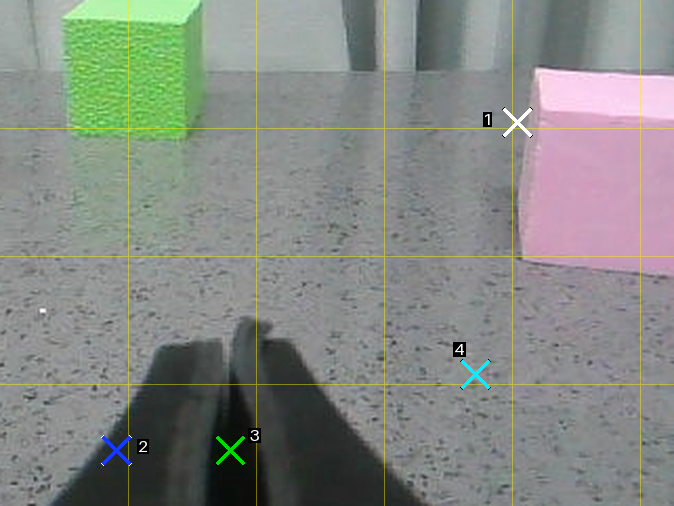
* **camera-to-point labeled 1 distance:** 56 centimeters
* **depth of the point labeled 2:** 9 centimeters
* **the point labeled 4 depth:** 32 centimeters
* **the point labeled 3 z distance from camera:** 11 centimeters
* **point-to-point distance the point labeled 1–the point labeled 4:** 27 centimeters
